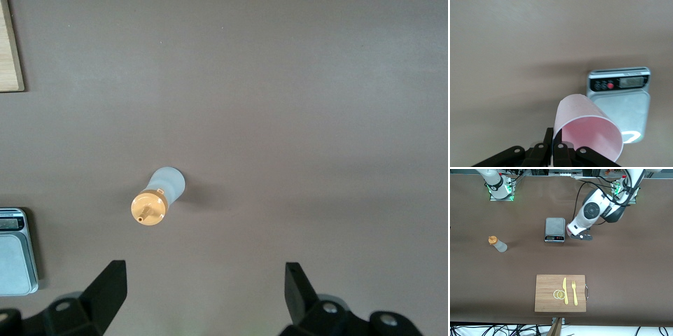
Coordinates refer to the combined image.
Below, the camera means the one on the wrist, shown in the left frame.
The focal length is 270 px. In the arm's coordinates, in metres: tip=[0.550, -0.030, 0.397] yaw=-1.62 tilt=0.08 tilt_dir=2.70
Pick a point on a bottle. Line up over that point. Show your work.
Bottle: at (159, 195)
Where the gripper would land: (224, 161)
Error right in the image ≈ -0.098 m
Error up in the image ≈ -0.028 m
Image right, in the arm's axes = (cos(yaw), sin(yaw)) = (cos(-1.62), sin(-1.62)) = (-0.049, -0.999)
Image up, in the arm's axes = (-sin(yaw), cos(yaw)) = (0.999, -0.049)
Move = error right × image right + error up × image up = -0.098 × (-0.049, -0.999) + (-0.028) × (0.999, -0.049) = (-0.023, 0.099) m
New position = tip + move = (0.550, -0.030) + (-0.023, 0.099) = (0.527, 0.069) m
Distance to move = √((-0.023)² + 0.099²) = 0.102 m
Lined up before the move (within 0.02 m)? 0.102 ≥ 0.02, so no
